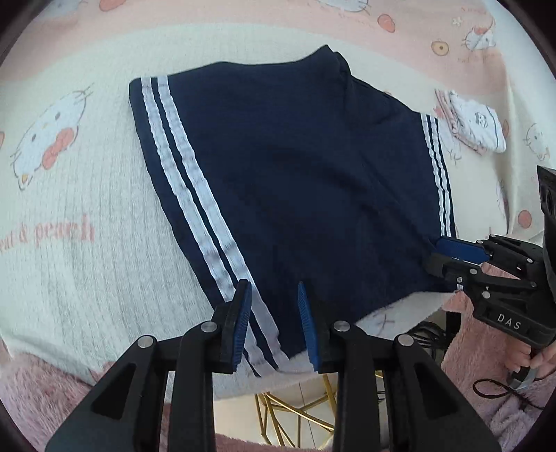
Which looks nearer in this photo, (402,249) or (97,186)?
(97,186)

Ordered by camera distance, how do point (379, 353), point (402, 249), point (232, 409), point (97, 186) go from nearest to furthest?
point (379, 353) < point (97, 186) < point (402, 249) < point (232, 409)

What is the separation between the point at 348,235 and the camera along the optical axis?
17.6cm

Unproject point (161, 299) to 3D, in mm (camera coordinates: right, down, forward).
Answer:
(-84, 50, 138)

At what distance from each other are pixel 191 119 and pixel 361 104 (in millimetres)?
186

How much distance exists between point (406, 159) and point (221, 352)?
26.6cm

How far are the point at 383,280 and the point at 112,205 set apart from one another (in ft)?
0.815

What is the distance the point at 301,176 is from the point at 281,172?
1.7 centimetres

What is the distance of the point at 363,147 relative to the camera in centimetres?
19.5

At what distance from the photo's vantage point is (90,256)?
0.412 feet

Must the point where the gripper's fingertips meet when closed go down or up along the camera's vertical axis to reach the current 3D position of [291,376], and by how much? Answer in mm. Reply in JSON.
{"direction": "down", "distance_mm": 88}

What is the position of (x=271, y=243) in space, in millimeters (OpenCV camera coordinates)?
(-2, 9, 157)

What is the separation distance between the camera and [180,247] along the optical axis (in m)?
0.143

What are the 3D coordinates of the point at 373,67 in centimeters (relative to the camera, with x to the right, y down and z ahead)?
(16.2, -27.2, 24.9)

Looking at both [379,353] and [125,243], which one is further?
[125,243]

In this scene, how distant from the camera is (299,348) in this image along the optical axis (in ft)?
0.514

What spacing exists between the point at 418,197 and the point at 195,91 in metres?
0.265

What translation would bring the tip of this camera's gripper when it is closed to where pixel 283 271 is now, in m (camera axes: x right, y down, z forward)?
(0.007, -0.006, 0.027)

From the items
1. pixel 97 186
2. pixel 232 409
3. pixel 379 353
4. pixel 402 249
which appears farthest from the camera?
pixel 232 409

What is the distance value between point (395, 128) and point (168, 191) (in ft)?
0.863

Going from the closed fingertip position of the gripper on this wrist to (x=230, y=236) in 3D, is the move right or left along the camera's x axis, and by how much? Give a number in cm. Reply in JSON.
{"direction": "left", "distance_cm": 3.1}

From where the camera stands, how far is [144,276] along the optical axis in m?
0.137

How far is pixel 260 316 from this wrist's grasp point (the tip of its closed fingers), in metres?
0.035

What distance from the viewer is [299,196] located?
168mm

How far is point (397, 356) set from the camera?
2.42 inches

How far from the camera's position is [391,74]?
0.858 ft

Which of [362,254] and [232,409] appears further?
[232,409]
